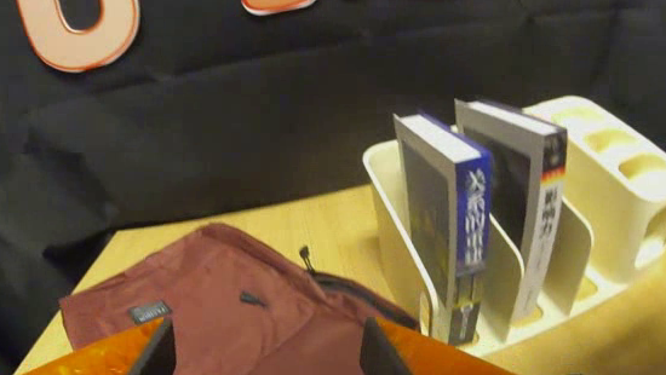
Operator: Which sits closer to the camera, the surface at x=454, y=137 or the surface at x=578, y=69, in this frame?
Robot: The surface at x=454, y=137
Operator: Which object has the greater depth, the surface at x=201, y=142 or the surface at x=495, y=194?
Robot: The surface at x=201, y=142
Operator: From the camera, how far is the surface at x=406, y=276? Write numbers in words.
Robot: Fifteen inches
